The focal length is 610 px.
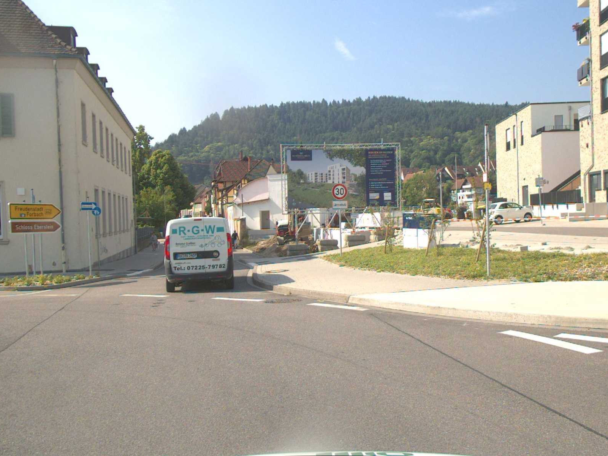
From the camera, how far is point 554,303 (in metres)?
9.63

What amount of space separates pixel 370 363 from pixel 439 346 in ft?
4.41

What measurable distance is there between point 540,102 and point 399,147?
34.4 m

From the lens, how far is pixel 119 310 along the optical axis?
38.8ft

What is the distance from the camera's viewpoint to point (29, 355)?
747cm

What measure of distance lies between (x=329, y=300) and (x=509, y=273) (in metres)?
4.27

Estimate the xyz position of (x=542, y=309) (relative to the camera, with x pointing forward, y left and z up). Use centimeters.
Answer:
(907, -358, -116)

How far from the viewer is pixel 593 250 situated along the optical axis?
15.4 metres

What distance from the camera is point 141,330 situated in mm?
9101

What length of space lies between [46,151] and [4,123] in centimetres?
185

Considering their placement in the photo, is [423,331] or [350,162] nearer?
[423,331]

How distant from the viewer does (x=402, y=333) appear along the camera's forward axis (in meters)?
8.55

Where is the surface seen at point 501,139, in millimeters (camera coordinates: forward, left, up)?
(74083, -24145, 10298)

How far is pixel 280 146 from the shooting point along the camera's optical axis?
32.7m

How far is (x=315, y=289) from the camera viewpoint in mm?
13521

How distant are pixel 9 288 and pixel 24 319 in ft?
28.7

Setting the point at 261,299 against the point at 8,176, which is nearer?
the point at 261,299

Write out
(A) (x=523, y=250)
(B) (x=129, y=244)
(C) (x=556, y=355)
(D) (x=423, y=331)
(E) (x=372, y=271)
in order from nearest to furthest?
1. (C) (x=556, y=355)
2. (D) (x=423, y=331)
3. (E) (x=372, y=271)
4. (A) (x=523, y=250)
5. (B) (x=129, y=244)

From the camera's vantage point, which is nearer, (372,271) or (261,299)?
(261,299)

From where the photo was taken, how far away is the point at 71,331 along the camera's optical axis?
9.11 m

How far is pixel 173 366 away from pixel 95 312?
17.8ft

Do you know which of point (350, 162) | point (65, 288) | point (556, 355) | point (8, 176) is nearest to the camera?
point (556, 355)

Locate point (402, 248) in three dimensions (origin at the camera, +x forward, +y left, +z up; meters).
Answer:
(22.13, -3.58, -0.70)
